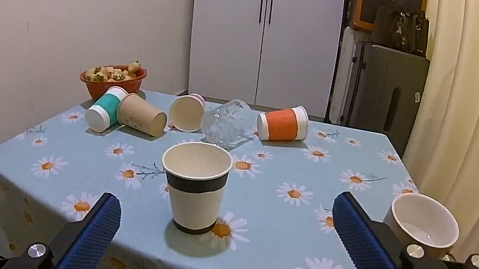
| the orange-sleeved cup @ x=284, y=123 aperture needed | 2.4 inches |
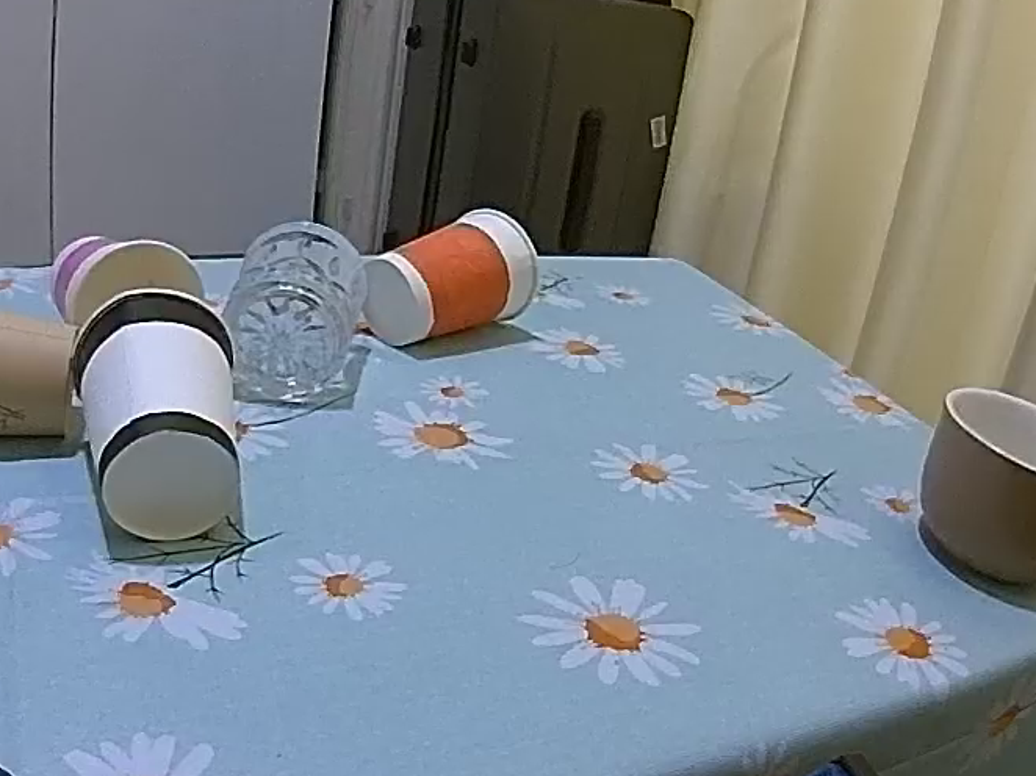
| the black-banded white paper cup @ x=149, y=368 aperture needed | 2.4 inches |
